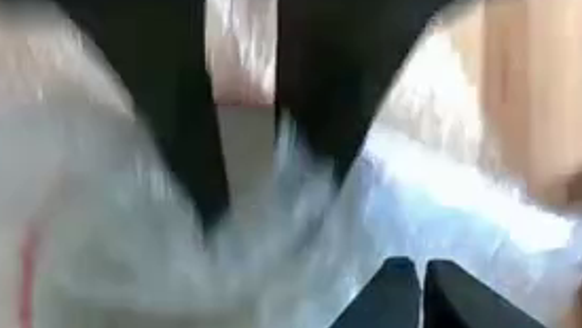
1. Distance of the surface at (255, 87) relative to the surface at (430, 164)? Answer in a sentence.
The vector from the surface at (430, 164) to the surface at (255, 87) has a length of 5.9 cm.
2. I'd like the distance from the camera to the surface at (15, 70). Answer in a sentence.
In camera coordinates, the surface at (15, 70) has a depth of 19.7 cm.
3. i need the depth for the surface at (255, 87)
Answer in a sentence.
The surface at (255, 87) appears at a camera distance of 20.4 cm.
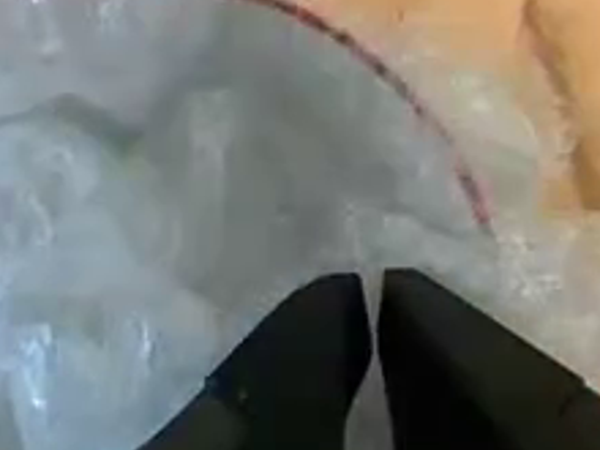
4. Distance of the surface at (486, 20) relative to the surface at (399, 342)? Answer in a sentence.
The vector from the surface at (399, 342) to the surface at (486, 20) has a length of 15.1 cm.
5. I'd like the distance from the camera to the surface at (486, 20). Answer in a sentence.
In camera coordinates, the surface at (486, 20) has a depth of 22.4 cm.
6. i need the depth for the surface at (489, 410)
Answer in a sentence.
The surface at (489, 410) appears at a camera distance of 7.1 cm.
